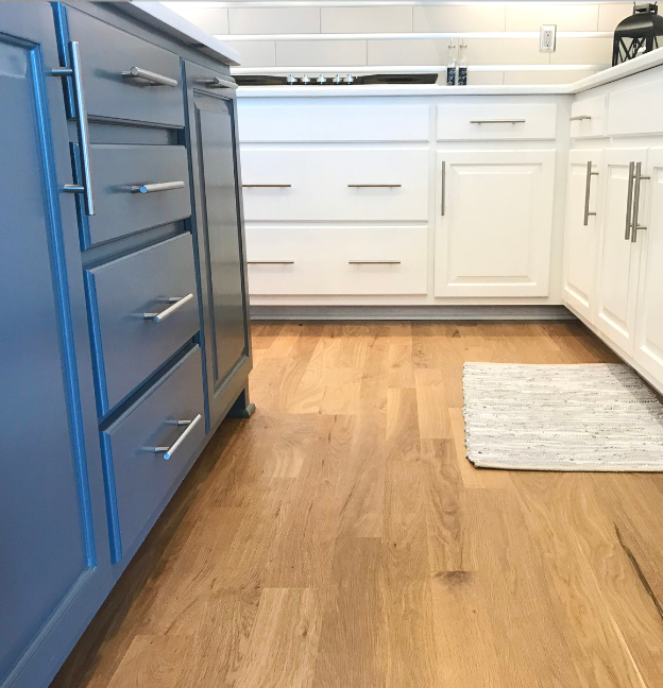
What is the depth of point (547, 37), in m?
3.352
